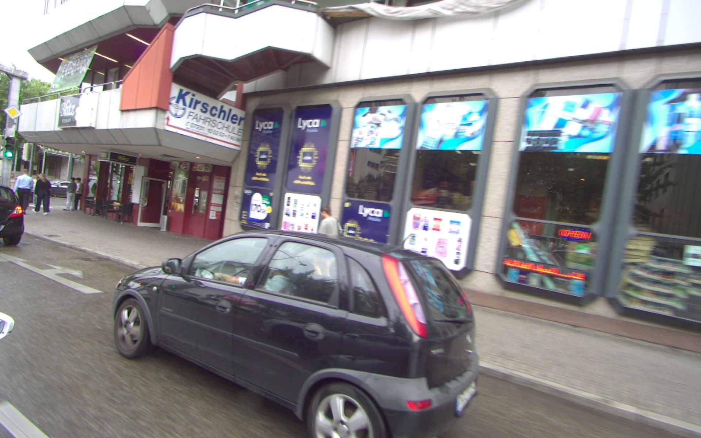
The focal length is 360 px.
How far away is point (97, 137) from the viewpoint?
12.0 m

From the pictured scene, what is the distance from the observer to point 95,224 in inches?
577

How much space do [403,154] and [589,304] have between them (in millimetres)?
4653

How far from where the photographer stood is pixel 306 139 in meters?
10.2

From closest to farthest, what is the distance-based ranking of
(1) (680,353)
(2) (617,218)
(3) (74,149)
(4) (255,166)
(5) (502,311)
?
(1) (680,353)
(2) (617,218)
(5) (502,311)
(4) (255,166)
(3) (74,149)

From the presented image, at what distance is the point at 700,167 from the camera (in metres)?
7.85

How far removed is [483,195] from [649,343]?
3608 millimetres

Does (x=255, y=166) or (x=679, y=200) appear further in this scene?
(x=255, y=166)

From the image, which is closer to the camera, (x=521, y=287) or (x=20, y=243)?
(x=521, y=287)

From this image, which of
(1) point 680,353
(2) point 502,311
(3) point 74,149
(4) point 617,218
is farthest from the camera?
(3) point 74,149

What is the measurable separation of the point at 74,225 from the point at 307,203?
9968mm

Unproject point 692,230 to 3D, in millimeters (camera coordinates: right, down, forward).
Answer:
(7232, 37, 7654)

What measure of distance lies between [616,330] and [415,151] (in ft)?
16.3

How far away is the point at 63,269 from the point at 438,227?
25.2 ft

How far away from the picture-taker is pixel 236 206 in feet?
39.7

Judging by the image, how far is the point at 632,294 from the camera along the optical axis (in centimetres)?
593

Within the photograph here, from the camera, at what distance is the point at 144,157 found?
1504cm

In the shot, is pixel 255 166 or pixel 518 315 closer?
pixel 518 315

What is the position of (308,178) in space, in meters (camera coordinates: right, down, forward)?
(-1.22, -1.35, 10.06)

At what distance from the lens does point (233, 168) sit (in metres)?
12.2

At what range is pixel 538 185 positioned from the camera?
767 centimetres

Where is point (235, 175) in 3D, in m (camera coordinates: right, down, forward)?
(-3.95, -1.75, 12.18)

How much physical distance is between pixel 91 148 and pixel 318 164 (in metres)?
11.1
